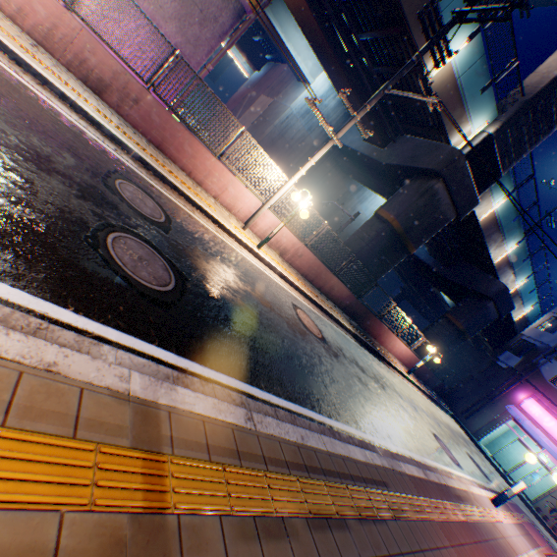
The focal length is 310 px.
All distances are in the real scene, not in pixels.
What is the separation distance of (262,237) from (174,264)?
23.8 feet

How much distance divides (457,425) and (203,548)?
87.6ft

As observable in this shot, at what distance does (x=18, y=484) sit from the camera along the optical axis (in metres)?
1.39

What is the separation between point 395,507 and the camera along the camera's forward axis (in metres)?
4.36

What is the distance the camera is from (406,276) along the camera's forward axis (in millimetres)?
53496

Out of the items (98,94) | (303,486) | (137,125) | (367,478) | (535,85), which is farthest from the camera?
(535,85)

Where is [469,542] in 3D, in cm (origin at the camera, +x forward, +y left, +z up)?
(579, -333, -463)

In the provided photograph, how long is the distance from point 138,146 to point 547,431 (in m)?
30.0

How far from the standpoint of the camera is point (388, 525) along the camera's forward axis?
3879 mm

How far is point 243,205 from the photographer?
10.8m

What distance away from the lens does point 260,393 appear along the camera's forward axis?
163 inches

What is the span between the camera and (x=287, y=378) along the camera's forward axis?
5163mm

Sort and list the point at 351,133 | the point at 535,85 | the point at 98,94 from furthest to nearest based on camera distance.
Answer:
the point at 351,133, the point at 535,85, the point at 98,94

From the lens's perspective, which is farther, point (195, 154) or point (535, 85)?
point (535, 85)

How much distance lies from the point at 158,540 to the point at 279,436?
179 centimetres

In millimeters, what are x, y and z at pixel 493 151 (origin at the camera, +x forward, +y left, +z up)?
(15572, -10536, 6246)

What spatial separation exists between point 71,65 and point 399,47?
12780mm

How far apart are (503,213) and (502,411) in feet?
49.4

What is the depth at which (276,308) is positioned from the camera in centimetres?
766

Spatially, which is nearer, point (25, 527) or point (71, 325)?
point (25, 527)

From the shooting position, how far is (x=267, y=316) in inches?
263

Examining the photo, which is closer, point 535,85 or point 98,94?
point 98,94

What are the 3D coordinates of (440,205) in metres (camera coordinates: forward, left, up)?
(16.48, -8.39, 3.80)
